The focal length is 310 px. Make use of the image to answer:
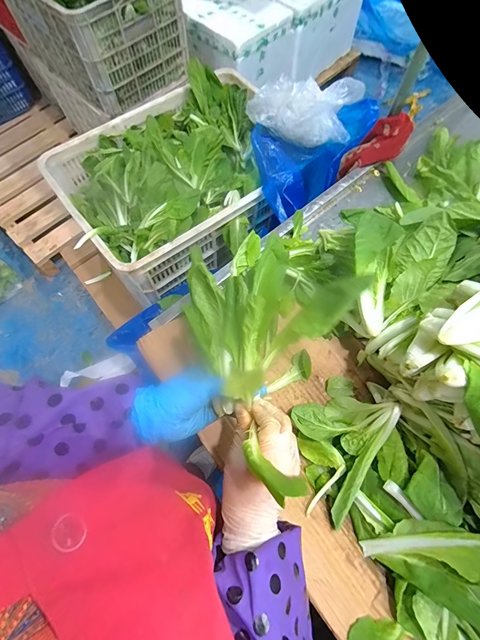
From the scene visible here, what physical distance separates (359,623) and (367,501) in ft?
0.374

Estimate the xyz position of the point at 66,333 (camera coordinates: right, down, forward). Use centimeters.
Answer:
(-71.5, 5.4, 127.4)

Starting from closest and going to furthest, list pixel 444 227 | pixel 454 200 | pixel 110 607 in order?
pixel 110 607, pixel 444 227, pixel 454 200

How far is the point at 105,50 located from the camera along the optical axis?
3.133 feet

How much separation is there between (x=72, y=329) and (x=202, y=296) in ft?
3.712

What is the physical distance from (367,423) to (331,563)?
16.3 centimetres

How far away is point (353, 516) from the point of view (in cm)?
38.7

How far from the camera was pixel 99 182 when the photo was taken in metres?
0.764

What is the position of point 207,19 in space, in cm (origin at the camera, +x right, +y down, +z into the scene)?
(-13.3, -121.9, 125.1)

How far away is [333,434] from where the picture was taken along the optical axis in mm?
405

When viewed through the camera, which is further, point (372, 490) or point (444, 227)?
point (444, 227)

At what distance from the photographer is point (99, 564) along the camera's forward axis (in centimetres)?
17.3

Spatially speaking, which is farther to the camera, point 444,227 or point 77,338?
point 77,338

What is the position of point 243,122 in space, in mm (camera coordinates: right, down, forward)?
(9, -521, 815)

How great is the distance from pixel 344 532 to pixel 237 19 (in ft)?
5.576

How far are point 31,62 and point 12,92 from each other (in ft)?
0.794

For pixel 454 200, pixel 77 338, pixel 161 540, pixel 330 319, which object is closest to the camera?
pixel 161 540

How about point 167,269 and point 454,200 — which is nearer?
point 454,200

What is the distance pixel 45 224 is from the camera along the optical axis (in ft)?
4.316

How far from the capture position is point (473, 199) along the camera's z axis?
1.703 feet

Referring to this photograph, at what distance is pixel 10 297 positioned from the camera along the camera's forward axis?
1.322m

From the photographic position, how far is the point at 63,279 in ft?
4.500

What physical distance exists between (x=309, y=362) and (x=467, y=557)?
262 mm
